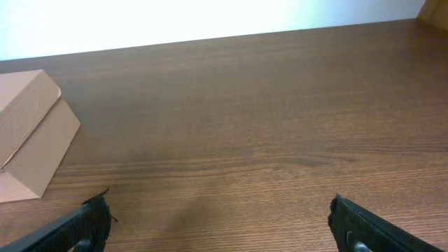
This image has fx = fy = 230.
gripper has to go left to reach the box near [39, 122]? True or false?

true

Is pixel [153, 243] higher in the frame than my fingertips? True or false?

false

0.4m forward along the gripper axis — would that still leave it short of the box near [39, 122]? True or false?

false

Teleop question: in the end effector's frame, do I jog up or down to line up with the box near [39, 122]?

down

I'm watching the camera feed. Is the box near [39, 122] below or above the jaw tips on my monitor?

above

